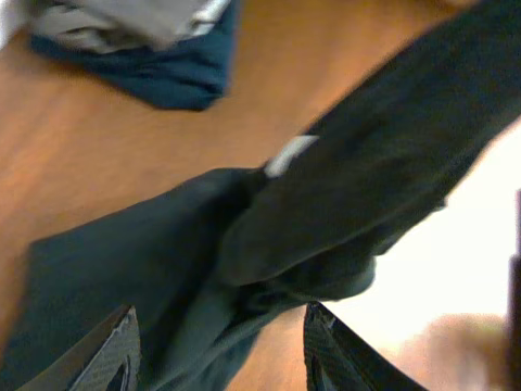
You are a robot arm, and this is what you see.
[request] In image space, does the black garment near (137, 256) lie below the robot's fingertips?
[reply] no
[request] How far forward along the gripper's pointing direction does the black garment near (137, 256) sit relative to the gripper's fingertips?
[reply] 239 mm
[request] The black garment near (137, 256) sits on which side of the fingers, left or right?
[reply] left
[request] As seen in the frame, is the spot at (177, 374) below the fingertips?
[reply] yes
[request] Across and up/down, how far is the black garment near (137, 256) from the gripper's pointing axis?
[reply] left by 92 mm and down by 152 mm
